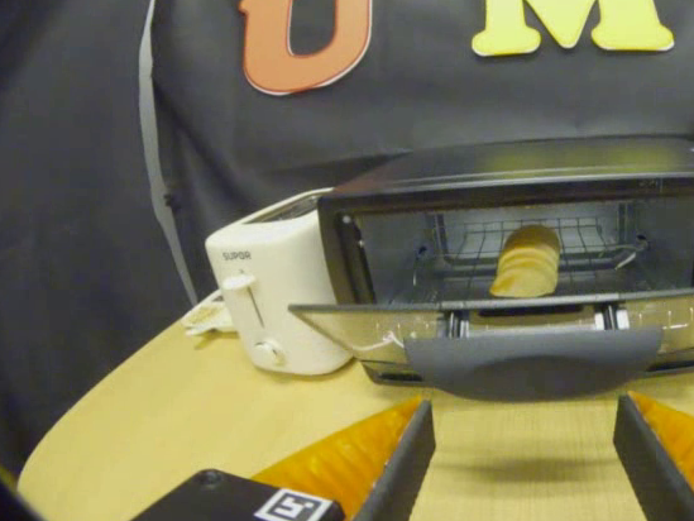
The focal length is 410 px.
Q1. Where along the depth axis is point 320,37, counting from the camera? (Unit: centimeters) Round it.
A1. About 66 centimeters from the camera.

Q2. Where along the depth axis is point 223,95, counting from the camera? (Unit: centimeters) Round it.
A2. About 75 centimeters from the camera.

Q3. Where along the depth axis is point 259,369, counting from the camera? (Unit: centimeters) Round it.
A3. About 42 centimeters from the camera.

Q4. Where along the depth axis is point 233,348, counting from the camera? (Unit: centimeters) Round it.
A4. About 47 centimeters from the camera.

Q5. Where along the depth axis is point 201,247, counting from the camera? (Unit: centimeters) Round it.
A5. About 87 centimeters from the camera.

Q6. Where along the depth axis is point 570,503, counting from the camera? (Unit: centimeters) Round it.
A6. About 17 centimeters from the camera.

